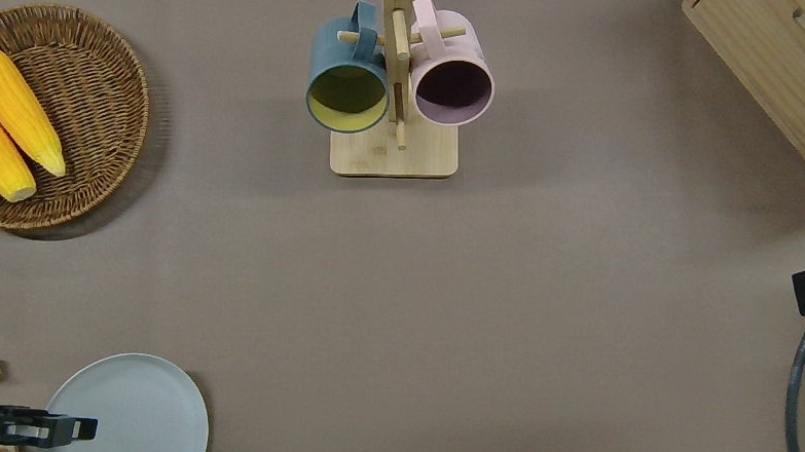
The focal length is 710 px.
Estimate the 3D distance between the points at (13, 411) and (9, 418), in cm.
2.4
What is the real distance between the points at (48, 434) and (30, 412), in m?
0.046
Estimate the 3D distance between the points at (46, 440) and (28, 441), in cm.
4.5
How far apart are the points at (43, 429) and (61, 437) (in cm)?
2.8
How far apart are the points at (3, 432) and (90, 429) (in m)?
0.109
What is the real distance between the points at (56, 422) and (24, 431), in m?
0.027
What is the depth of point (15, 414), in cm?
68.1
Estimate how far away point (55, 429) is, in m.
0.672
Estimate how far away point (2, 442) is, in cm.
67.1
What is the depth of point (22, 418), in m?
0.666
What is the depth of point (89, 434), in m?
0.752
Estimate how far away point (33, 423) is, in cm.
68.4
